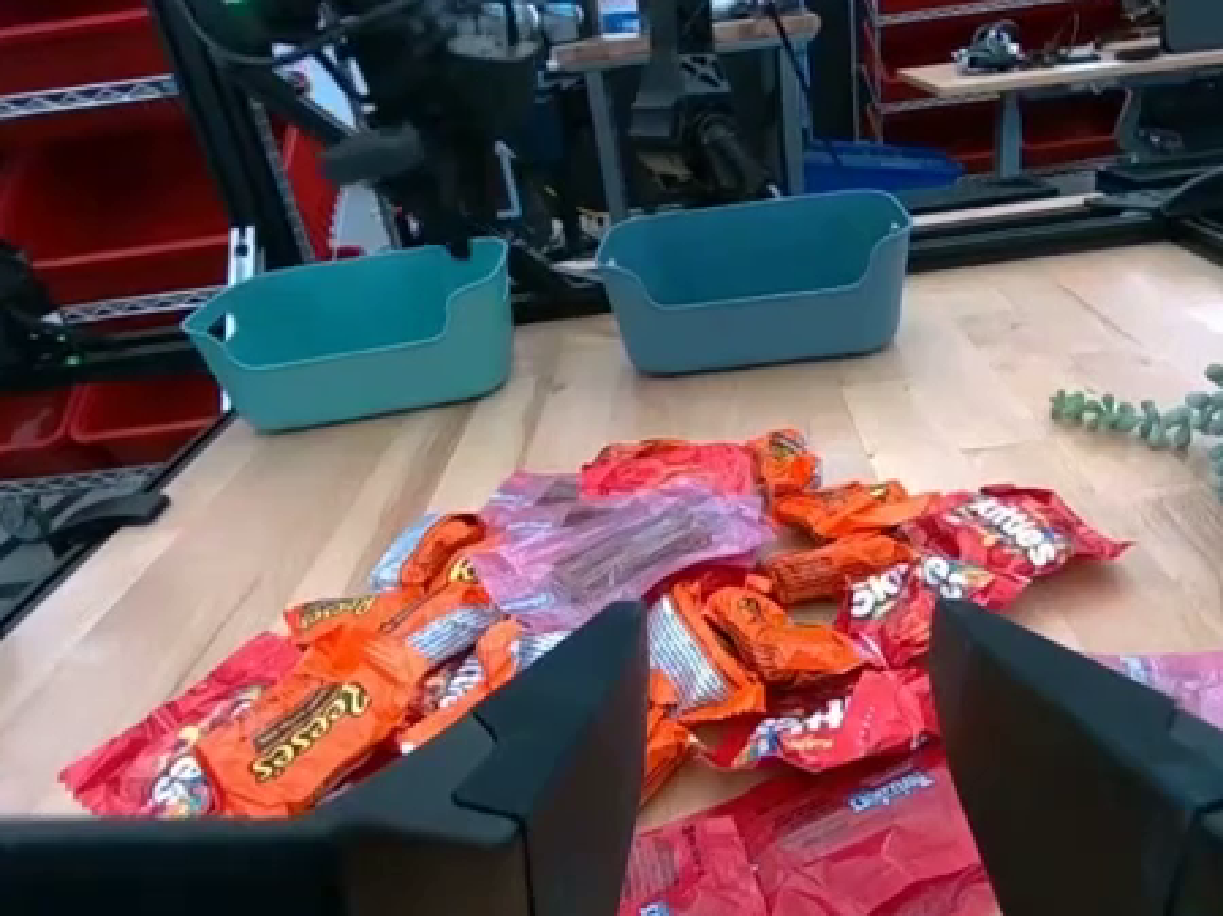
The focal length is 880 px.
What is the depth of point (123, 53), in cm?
146.4
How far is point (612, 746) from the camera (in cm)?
8.4
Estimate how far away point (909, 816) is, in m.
0.26
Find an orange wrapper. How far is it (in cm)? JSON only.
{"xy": [800, 653], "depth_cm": 29.0}
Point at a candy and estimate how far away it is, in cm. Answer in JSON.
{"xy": [137, 776], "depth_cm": 28.8}
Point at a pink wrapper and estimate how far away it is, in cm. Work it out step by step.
Pixel: (588, 553)
Edges: (489, 594), (718, 495)
Size in pixels = √((718 - 489)² + (594 - 495)²) = 249 px
Physical size ≈ 10.2 cm
Depth = focal length × physical size / size in pixels = 880 × 10.2 / 249 = 36.0 cm
